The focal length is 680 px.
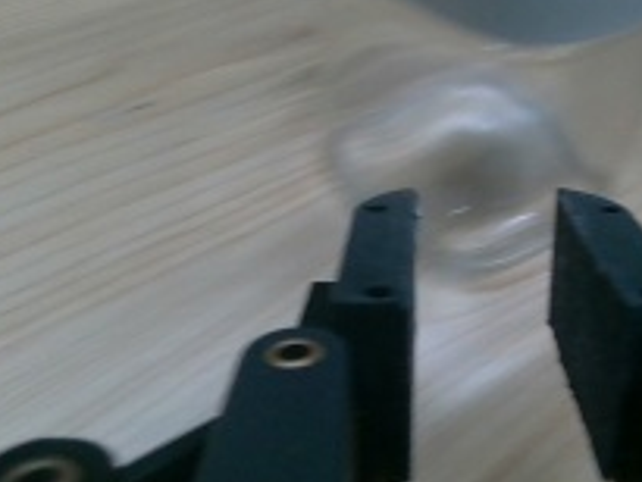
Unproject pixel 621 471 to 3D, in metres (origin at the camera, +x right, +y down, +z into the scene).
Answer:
(0.036, 0.028, 0.078)

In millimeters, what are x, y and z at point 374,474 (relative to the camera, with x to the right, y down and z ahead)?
(7, 28, 84)

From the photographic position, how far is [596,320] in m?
0.081

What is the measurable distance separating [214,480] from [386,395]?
1.11 inches

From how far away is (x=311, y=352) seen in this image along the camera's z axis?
0.072m

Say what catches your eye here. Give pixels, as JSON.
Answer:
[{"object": "blurred container", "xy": [493, 7]}]

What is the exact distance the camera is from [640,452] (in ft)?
0.253

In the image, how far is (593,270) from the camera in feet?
0.271

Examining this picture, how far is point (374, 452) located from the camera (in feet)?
0.272

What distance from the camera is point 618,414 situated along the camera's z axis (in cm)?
7.6

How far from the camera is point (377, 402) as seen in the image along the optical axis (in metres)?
0.080

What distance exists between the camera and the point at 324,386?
67mm
